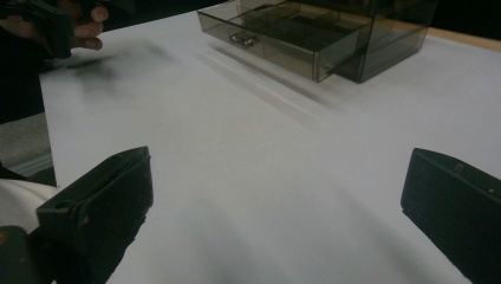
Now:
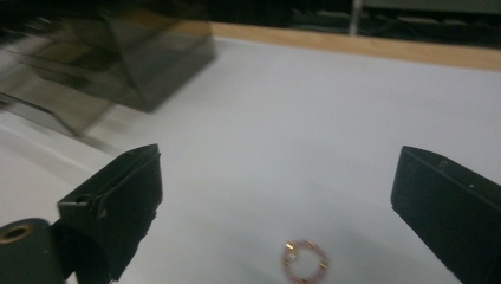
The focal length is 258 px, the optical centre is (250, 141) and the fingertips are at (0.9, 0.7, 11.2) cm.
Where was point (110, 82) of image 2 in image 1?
[351, 43]
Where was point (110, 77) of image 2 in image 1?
[353, 38]
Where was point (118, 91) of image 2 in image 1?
[350, 55]
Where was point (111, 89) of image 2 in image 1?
[349, 50]
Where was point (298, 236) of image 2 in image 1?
out of view
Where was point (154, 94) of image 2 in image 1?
[368, 67]
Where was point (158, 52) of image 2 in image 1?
[385, 29]
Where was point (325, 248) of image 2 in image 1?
out of view
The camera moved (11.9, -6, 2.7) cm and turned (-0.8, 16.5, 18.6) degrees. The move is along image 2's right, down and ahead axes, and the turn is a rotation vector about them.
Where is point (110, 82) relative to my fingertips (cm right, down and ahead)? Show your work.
In image 1: (351, 43)
Lens distortion: small
With the camera's turn undone = (351, 43) rotated by (0.8, -16.5, -18.6) degrees = (239, 30)
Disparity in x = 239 - 110 = 129 px
Pixels from centre = 239 - 250 = -11 px
Depth = (focal length * move right - pixels from centre * move ahead) / disparity = (258 * 11.9 - (-11) * 2.7) / 129 = (3070.2 - (-29.7)) / 129 = 3099.9 / 129 = 24.0 cm
Right of the camera = (x - centre x) * depth / focal length = (110 - 250) * 24.0 / 258 = -13.0 cm
Down from the camera = (y - centre y) * depth / focal length = (82 - 141) * 24.0 / 258 = -5.5 cm
Offset = (right, down, depth) - fingertips = (-13.0, -5.5, 24.0) - (0.9, 0.7, 11.2) = (-13.9, -6.2, 12.8) cm
If I closed now, would that point be between the fingertips? no
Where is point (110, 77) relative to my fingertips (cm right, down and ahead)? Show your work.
In image 1: (353, 38)
Lens distortion: small
With the camera's turn undone = (353, 38) rotated by (0.8, -16.5, -18.6) degrees = (239, 24)
Disparity in x = 239 - 110 = 129 px
Pixels from centre = 239 - 250 = -11 px
Depth = (focal length * move right - pixels from centre * move ahead) / disparity = (258 * 11.9 - (-11) * 2.7) / 129 = (3070.2 - (-29.7)) / 129 = 3099.9 / 129 = 24.0 cm
Right of the camera = (x - centre x) * depth / focal length = (110 - 250) * 24.0 / 258 = -13.0 cm
Down from the camera = (y - centre y) * depth / focal length = (77 - 141) * 24.0 / 258 = -6.0 cm
Offset = (right, down, depth) - fingertips = (-13.0, -6.0, 24.0) - (0.9, 0.7, 11.2) = (-13.9, -6.7, 12.8) cm
If I closed now, would that point be between the fingertips? no
